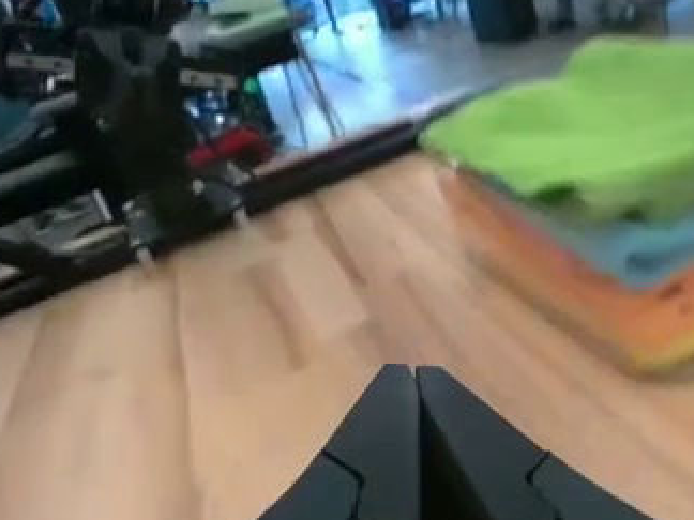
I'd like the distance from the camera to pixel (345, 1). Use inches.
Somewhere near 180.3 inches.
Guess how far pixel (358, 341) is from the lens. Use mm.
460 millimetres.
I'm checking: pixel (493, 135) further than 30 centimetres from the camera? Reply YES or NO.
YES
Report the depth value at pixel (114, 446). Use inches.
About 17.2 inches from the camera.
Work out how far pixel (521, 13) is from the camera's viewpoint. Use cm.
It's roughly 413.1 centimetres from the lens.
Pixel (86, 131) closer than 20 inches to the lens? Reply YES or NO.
NO
